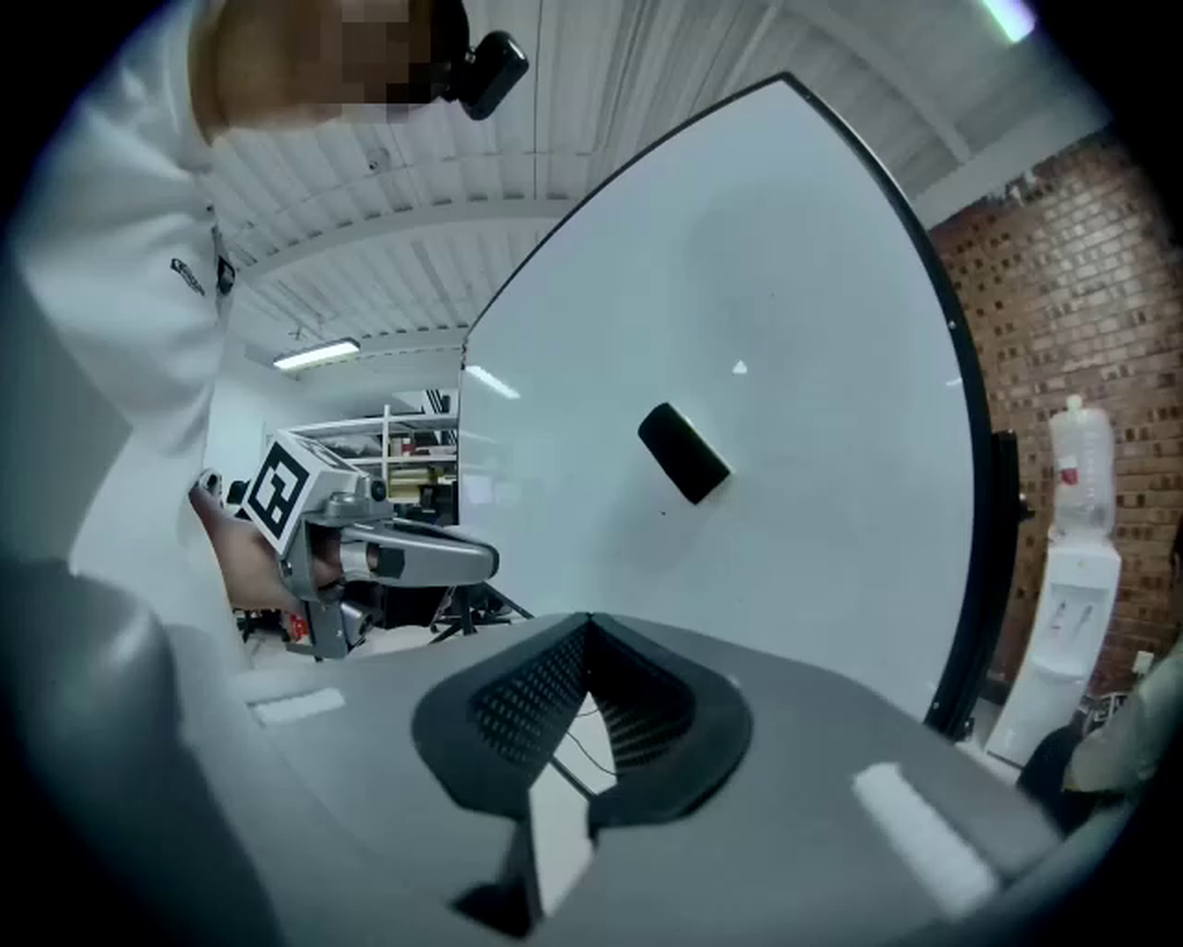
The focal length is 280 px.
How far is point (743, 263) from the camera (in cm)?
26.0
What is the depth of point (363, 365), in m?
2.702
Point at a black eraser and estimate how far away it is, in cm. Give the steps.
Location: (675, 444)
Opposite edges: (662, 468), (699, 435)
Apparent span = √((699 − 662)² + (468 − 435)²) = 50 px
Physical span ≈ 6.0 cm
Distance from the camera = focal length × physical span / apparent span = 280 × 6.0 / 50 = 33.6 cm
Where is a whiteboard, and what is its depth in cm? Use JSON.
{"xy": [745, 278], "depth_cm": 26.1}
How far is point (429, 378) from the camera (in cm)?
306.1
